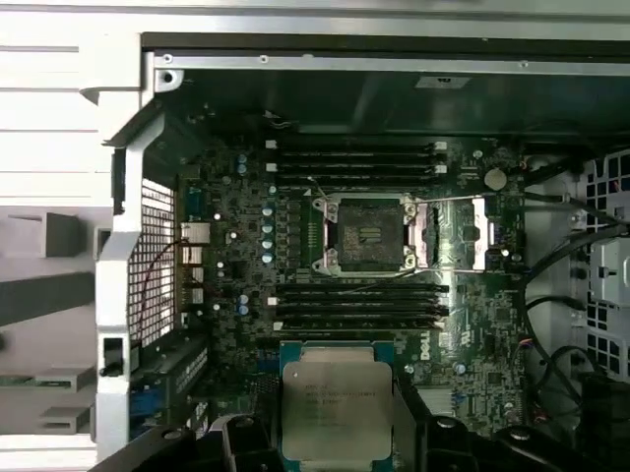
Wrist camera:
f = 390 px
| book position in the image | Not visible. |
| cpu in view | Yep. |
